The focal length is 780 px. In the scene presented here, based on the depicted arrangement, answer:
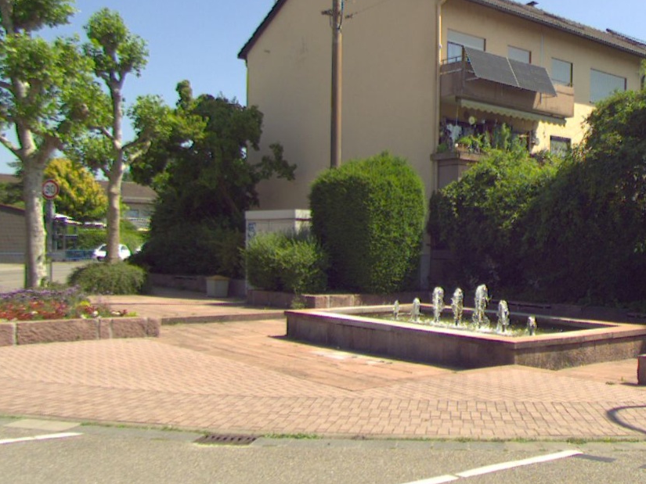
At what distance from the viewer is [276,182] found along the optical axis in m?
31.7

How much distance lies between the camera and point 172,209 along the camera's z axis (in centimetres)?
3420

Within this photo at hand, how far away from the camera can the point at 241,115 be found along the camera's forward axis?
27328 millimetres

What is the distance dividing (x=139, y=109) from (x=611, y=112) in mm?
14513

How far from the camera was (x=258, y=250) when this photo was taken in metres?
20.8

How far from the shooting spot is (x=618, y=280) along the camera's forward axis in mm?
16357

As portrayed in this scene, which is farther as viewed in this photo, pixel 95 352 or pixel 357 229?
pixel 357 229

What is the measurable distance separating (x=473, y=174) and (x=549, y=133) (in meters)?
8.76

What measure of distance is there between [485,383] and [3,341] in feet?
24.5

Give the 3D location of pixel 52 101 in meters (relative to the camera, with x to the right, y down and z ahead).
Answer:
(-5.52, -2.82, 17.30)

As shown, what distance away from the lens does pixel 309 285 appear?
19570mm

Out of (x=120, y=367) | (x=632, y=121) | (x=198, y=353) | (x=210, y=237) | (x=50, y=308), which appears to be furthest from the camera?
(x=210, y=237)

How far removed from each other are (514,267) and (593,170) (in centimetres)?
528

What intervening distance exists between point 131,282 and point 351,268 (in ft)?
28.3

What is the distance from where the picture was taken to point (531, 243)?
17.9m

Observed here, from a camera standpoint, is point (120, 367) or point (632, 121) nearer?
point (120, 367)

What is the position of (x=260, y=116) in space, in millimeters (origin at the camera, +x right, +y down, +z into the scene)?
(-2073, -4223, 27889)

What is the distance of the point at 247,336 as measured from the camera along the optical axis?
49.7ft

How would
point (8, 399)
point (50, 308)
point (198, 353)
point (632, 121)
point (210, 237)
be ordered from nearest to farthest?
1. point (8, 399)
2. point (198, 353)
3. point (50, 308)
4. point (632, 121)
5. point (210, 237)

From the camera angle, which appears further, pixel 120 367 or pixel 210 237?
pixel 210 237

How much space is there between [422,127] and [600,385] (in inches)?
648

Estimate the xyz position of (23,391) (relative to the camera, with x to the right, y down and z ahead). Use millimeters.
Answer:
(-3139, 1543, 8826)

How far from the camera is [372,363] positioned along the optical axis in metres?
11.5
